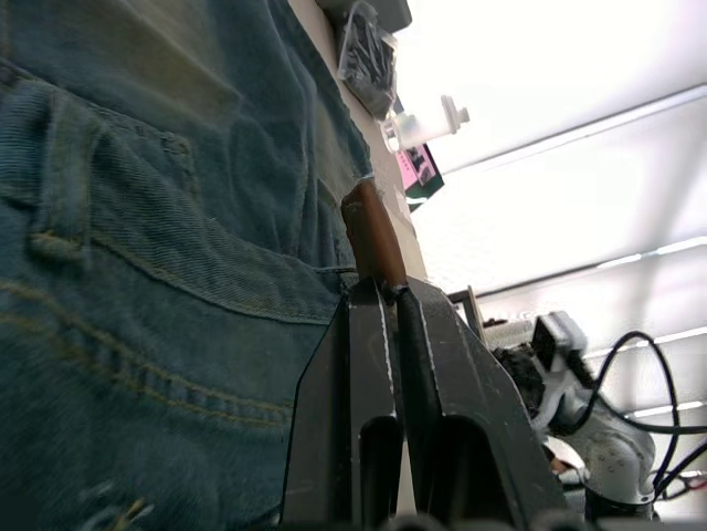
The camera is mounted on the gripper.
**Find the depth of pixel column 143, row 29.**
7.6 inches

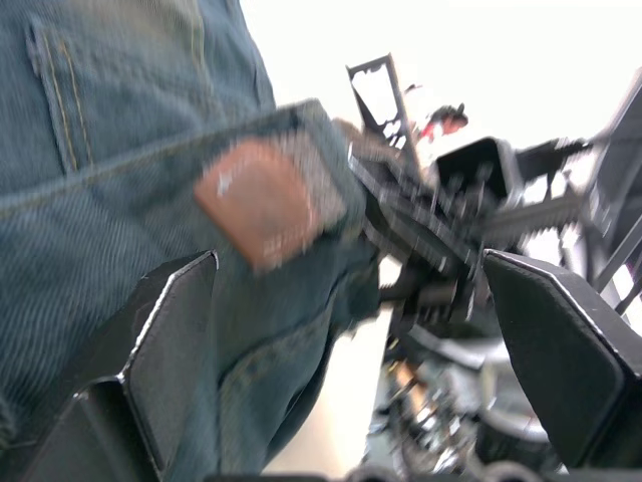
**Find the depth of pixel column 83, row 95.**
4.3 inches

